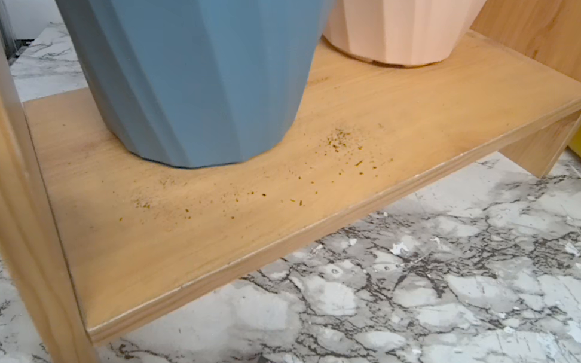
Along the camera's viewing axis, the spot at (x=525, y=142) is 13.5 inches out.
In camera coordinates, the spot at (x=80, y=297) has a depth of 5.3 inches.
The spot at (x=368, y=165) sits 8.2 inches from the camera.
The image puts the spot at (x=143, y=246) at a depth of 6.1 inches.
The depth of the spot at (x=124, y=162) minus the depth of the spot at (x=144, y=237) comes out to 1.1 inches.
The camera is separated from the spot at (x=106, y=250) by 5.9 inches.
